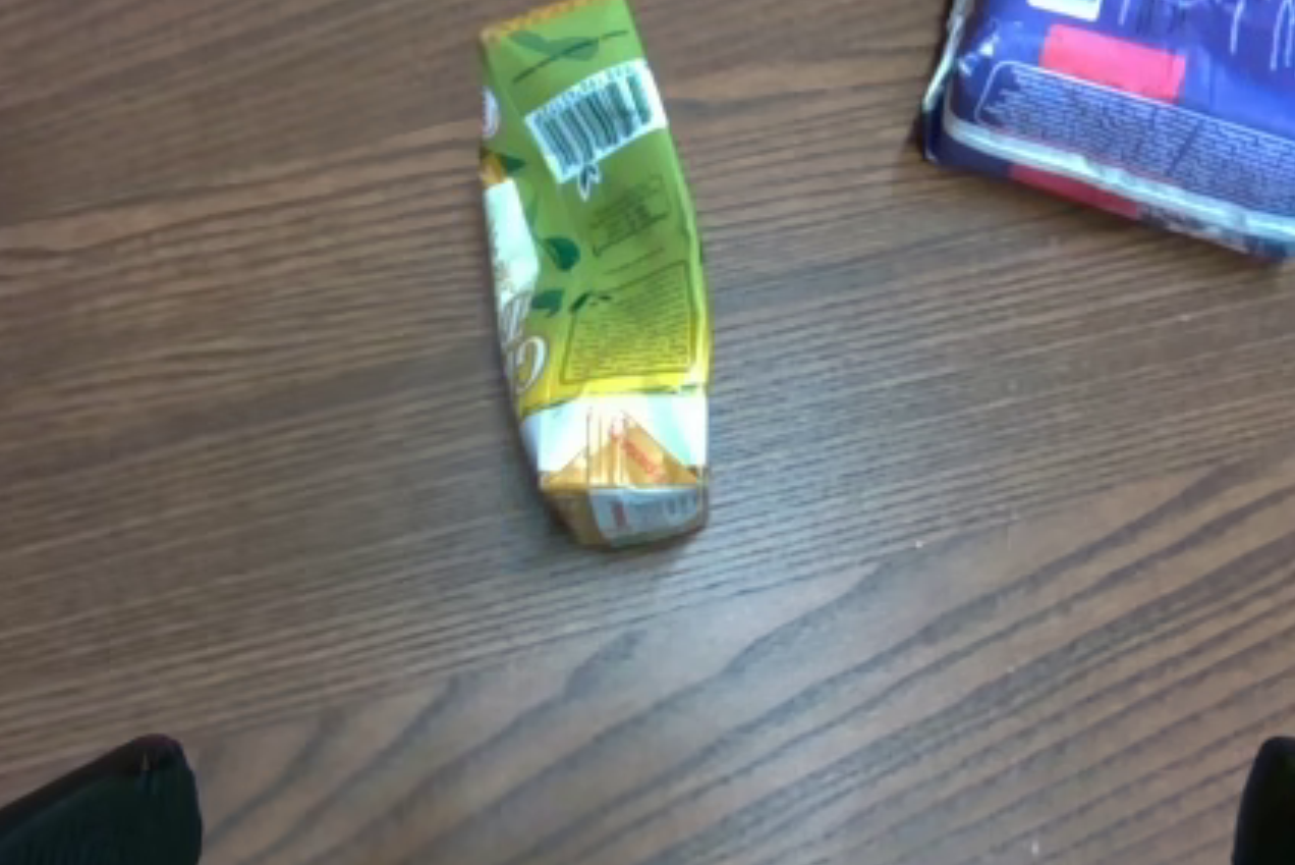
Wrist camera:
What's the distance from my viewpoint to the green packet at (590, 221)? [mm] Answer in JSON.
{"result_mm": 239}
